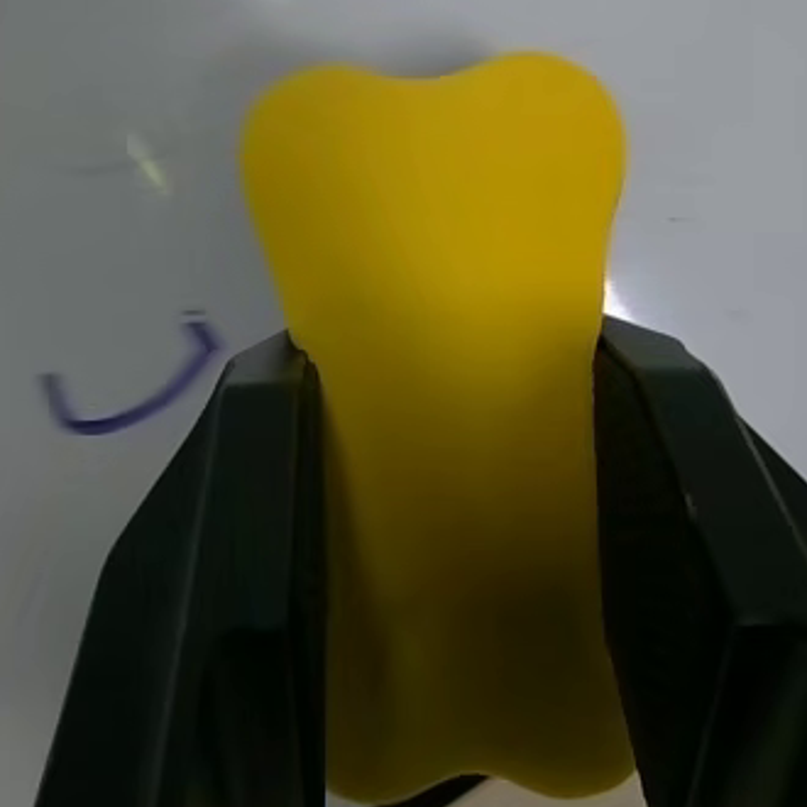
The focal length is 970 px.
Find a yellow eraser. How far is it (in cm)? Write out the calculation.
Location: (429, 211)
Edges: (430, 82), (454, 774)
Span in the image = sqrt((454 - 430)^2 + (774 - 82)^2) = 692 px
Actual span ≈ 6.2 cm
Depth = focal length * actual span / span in the image = 970 * 6.2 / 692 = 8.7 cm
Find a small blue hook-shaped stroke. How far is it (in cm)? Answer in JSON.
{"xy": [196, 326], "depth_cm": 10.9}
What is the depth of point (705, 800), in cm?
6.7
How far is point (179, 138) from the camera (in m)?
0.108
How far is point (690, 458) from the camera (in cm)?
7.0
